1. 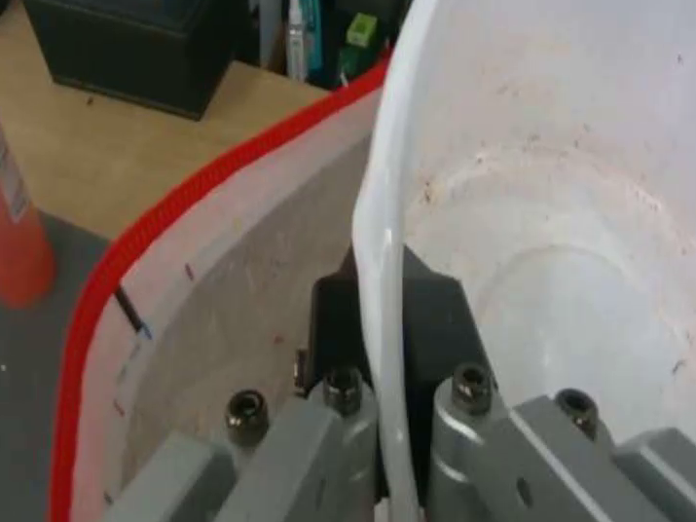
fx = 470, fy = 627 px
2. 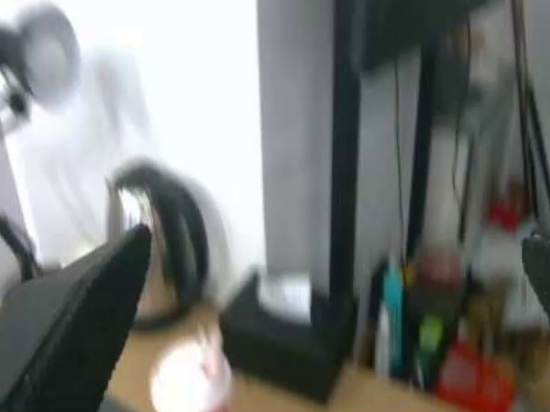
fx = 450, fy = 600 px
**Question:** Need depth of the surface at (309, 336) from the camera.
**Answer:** 710 mm

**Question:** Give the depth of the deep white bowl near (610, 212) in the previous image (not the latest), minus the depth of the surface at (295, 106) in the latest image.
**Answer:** -607 mm

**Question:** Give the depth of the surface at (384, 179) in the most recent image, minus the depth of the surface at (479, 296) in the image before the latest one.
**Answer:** 937 mm

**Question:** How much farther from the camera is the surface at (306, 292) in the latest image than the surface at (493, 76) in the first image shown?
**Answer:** 574 mm

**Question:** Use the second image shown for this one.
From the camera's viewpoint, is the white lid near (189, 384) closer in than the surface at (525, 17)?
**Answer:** yes

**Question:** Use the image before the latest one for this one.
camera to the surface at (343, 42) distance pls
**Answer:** 995 mm

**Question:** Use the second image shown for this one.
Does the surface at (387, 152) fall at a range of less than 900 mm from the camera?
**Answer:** no

